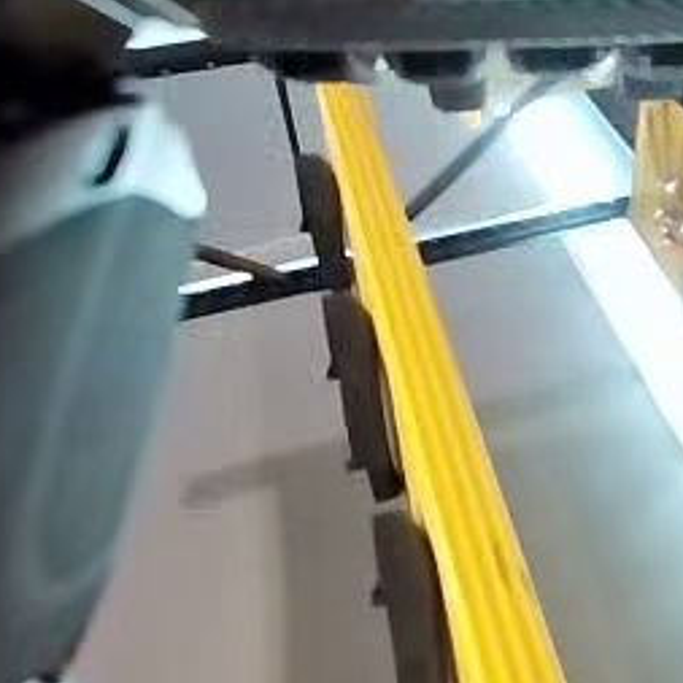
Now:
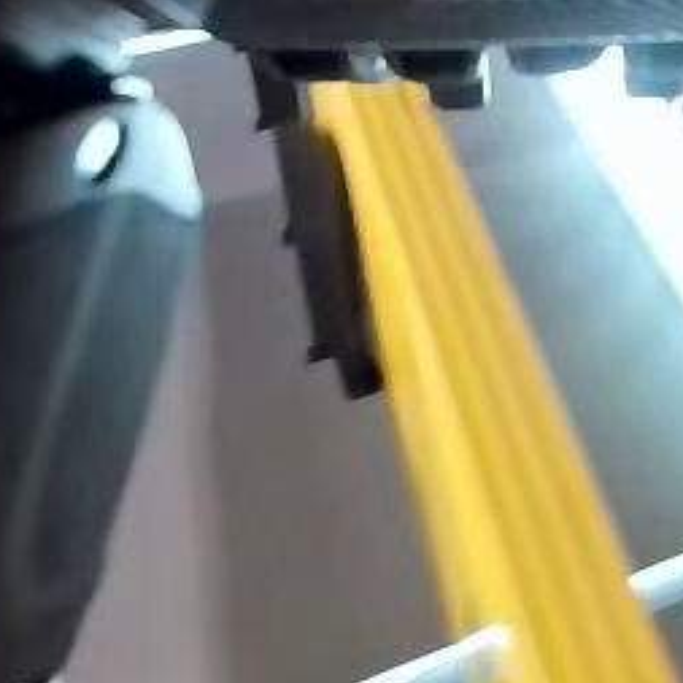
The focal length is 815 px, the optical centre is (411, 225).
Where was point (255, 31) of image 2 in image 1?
on the gripper
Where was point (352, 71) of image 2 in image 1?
on the gripper
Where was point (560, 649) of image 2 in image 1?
out of view
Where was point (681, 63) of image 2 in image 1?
on the gripper
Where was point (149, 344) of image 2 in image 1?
on the gripper
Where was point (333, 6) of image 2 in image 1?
on the gripper
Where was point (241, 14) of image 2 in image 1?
on the gripper
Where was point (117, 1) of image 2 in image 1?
on the gripper
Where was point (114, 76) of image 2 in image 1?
on the gripper
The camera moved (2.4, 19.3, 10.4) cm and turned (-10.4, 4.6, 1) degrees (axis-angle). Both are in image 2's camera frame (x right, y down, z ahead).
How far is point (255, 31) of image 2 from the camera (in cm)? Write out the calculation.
Match in image 1: it moves with the camera, so can't triangulate
Depth ≈ 7.2 cm
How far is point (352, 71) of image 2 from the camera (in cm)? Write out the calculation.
Match in image 1: it moves with the camera, so can't triangulate
Depth ≈ 9.4 cm
